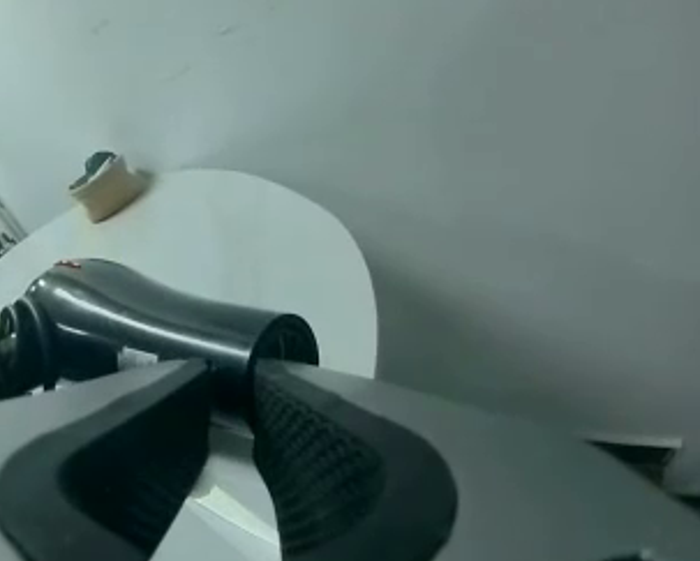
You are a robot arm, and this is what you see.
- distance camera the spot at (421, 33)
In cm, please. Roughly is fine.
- 29 centimetres
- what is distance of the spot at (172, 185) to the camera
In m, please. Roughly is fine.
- 0.53 metres
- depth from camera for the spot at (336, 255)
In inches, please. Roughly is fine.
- 10 inches
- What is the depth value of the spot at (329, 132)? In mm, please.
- 414 millimetres
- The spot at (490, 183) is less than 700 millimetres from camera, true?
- Yep
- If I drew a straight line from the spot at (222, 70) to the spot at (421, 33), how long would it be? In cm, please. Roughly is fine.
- 27 centimetres
